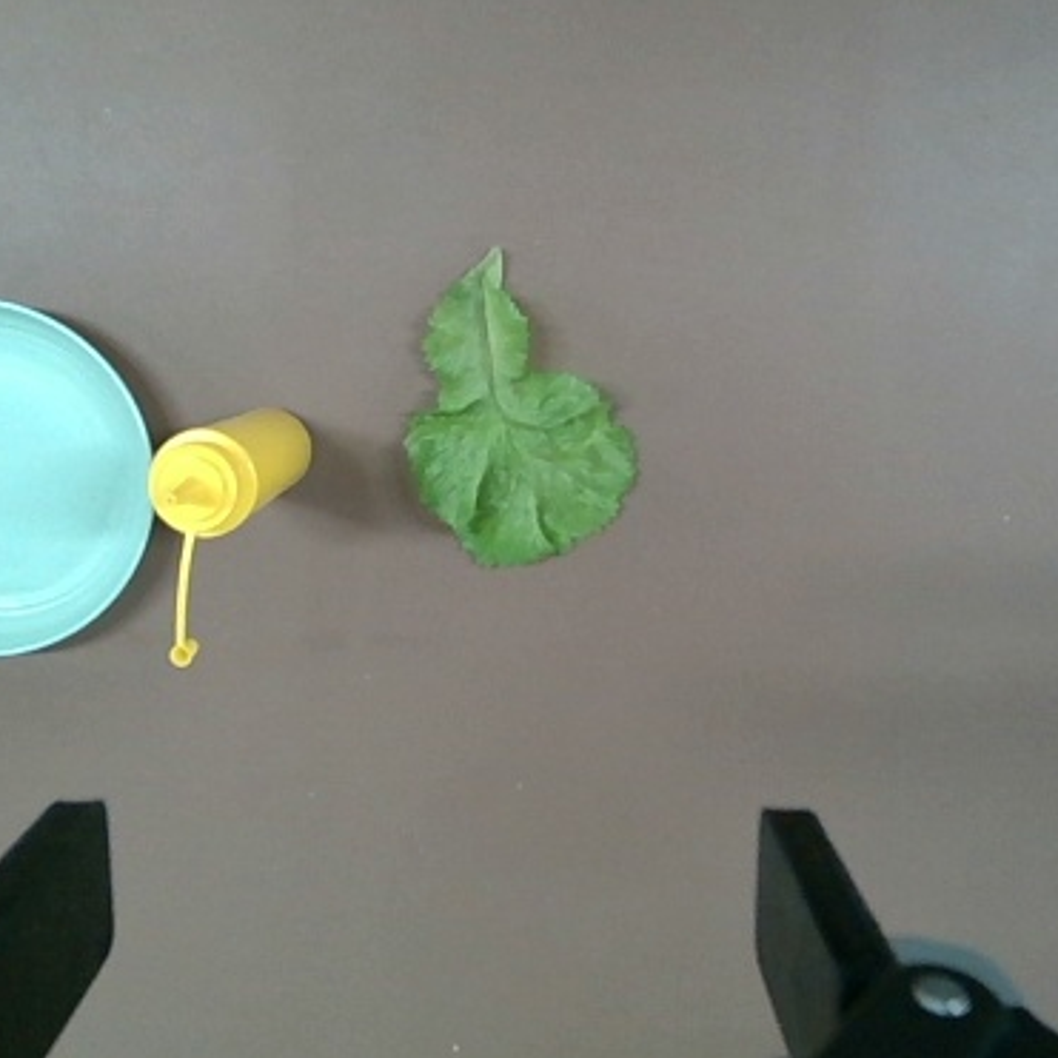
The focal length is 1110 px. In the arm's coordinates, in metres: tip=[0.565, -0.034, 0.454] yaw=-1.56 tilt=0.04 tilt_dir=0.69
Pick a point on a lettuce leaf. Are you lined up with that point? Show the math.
Lettuce leaf: pixel (520, 454)
Going straight down, the gripper lands at: (510, 472)
Error right in the image: about 0.005 m
Error up in the image: about 0.010 m
Image right, in the arm's axes = (cos(yaw), sin(yaw)) = (cos(-1.56), sin(-1.56)) = (0.011, -1.000)
Image up, in the arm's axes = (-sin(yaw), cos(yaw)) = (1.000, 0.011)
Move = error right * image right + error up * image up = 0.005 * (0.011, -1.000) + 0.010 * (1.000, 0.011) = (0.010, -0.005) m
New position = tip + move = (0.565, -0.034) + (0.010, -0.005) = (0.575, -0.039) m
Length of the move = sqrt(0.010^2 + (-0.005)^2) = 0.011 m
Lined up (within 0.02 m)? 0.011 < 0.02, so yes
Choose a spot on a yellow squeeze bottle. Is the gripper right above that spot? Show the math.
Yellow squeeze bottle: pixel (215, 471)
Going straight down, the gripper lands at: (510, 472)
Error right in the image: about -0.122 m
Error up in the image: about 0.018 m
Image right, in the arm's axes = (cos(yaw), sin(yaw)) = (cos(-1.56), sin(-1.56)) = (0.011, -1.000)
Image up, in the arm's axes = (-sin(yaw), cos(yaw)) = (1.000, 0.011)
Move = error right * image right + error up * image up = -0.122 * (0.011, -1.000) + 0.018 * (1.000, 0.011) = (0.017, 0.122) m
New position = tip + move = (0.565, -0.034) + (0.017, 0.122) = (0.582, 0.088) m
Length of the move = sqrt(0.017^2 + 0.122^2) = 0.123 m
Lined up (within 0.02 m)? 0.123 >= 0.02, so no
